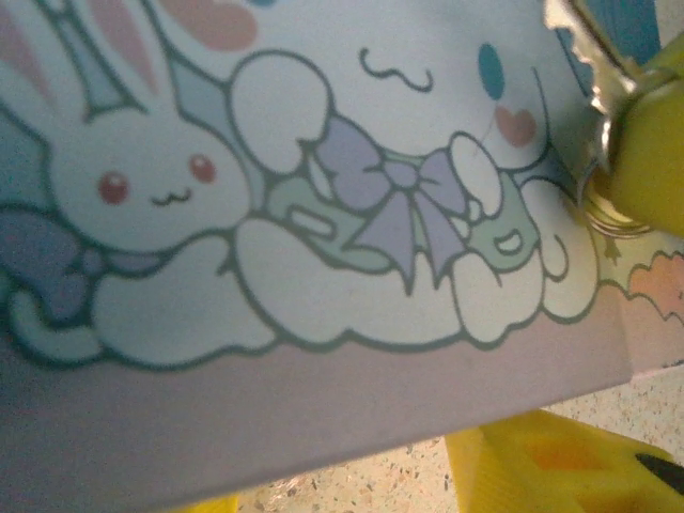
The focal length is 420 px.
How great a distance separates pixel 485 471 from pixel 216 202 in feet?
0.20

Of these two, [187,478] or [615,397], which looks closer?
[187,478]

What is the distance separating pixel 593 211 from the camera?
6.3 centimetres

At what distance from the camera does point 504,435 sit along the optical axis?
0.223ft

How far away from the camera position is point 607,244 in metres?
0.07

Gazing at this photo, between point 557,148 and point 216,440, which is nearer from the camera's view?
point 216,440

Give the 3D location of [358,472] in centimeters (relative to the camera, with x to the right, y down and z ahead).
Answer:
(0.5, 6.4, 12.2)

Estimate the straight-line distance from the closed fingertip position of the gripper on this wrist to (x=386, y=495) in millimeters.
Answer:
52

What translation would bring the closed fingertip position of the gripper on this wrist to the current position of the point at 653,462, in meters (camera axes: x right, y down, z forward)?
(0.045, -0.004, -0.032)

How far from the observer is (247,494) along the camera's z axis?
0.339 feet

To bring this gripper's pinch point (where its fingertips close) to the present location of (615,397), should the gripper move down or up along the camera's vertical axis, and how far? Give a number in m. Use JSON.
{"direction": "down", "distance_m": 0.037}

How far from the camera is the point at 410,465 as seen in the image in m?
0.13

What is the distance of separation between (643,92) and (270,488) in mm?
113

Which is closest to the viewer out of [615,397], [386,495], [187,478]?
[187,478]

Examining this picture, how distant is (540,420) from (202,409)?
6.0cm

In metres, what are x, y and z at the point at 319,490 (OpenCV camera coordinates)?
(-0.006, 0.065, 0.114)

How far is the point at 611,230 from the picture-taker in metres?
0.06

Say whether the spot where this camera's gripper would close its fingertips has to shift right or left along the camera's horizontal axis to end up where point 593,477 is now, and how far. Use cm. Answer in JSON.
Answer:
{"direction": "right", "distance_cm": 3.4}

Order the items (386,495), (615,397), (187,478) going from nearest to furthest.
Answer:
1. (187,478)
2. (386,495)
3. (615,397)

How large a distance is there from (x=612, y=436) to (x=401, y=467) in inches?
3.03

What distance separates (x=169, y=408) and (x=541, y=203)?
0.178 feet

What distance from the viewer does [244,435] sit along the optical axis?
1.51 inches

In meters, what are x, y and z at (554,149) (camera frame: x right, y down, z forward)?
(0.033, -0.016, 0.063)

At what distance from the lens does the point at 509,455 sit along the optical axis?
0.06 meters

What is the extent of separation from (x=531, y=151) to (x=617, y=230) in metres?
0.02

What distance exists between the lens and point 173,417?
1.42 inches

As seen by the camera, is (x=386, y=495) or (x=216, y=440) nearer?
(x=216, y=440)
